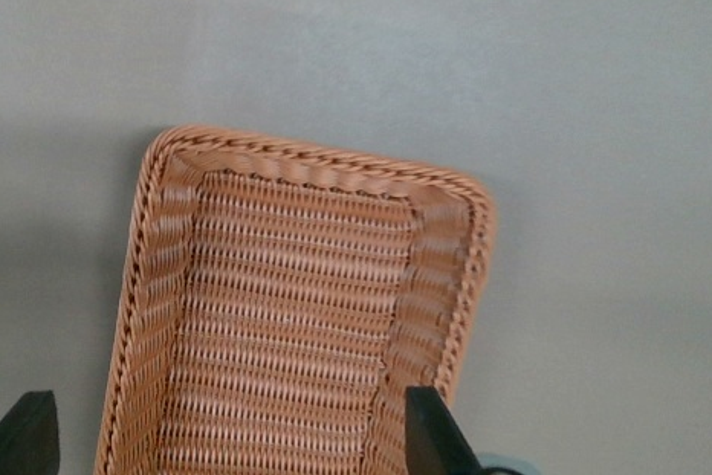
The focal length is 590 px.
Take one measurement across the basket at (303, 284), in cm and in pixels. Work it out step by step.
Real size ~ 24.4 cm
Opposite edges: (116, 331), (455, 381)
Apparent size = sqrt((455 - 116)**2 + (381 - 331)**2) = 343 px
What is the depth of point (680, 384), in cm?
48.8
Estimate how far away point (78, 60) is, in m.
0.44
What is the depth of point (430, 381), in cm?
43.2
